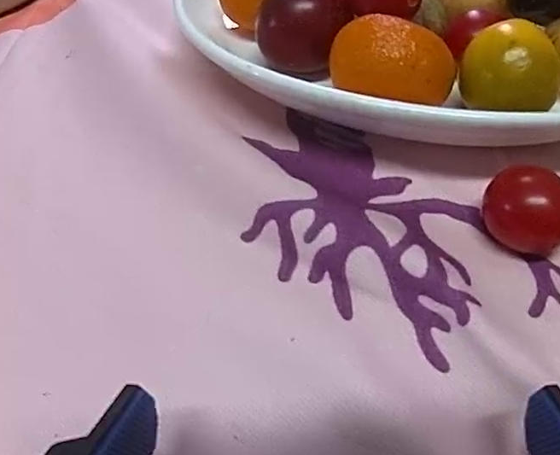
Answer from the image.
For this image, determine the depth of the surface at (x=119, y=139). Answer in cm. Approximately 20.7 centimeters
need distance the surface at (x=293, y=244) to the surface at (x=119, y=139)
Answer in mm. Approximately 91 millimeters
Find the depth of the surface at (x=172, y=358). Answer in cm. Approximately 14.7 centimeters
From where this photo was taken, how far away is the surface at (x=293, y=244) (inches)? Approximately 6.6 inches
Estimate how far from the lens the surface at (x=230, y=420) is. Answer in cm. Approximately 13.4 centimeters
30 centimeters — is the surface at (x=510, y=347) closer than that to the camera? Yes
